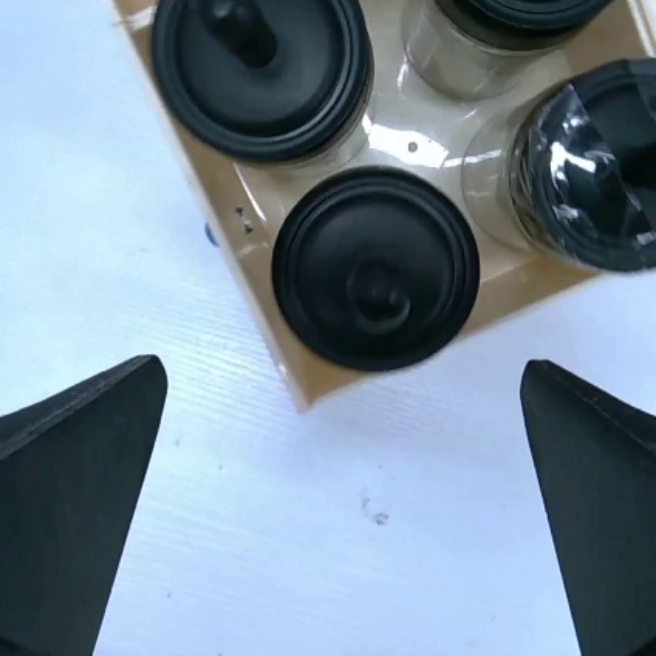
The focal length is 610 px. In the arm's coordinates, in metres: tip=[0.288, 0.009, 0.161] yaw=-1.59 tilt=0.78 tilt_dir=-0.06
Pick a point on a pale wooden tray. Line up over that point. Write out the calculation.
Pale wooden tray: pixel (225, 214)
Where the gripper would land: (341, 352)
Error right in the image ≈ -0.044 m
Error up in the image ≈ 0.040 m
Image right, in the arm's axes = (cos(yaw), sin(yaw)) = (cos(-1.59), sin(-1.59)) = (-0.019, -1.000)
Image up, in the arm's axes = (-sin(yaw), cos(yaw)) = (1.000, -0.019)
Move = error right × image right + error up × image up = -0.044 × (-0.019, -1.000) + 0.040 × (1.000, -0.019) = (0.041, 0.043) m
New position = tip + move = (0.288, 0.009) + (0.041, 0.043) = (0.329, 0.052) m
Distance to move = √(0.041² + 0.043²) = 0.059 m
Lined up before moving (within 0.02 m)? 0.059 ≥ 0.02, so no
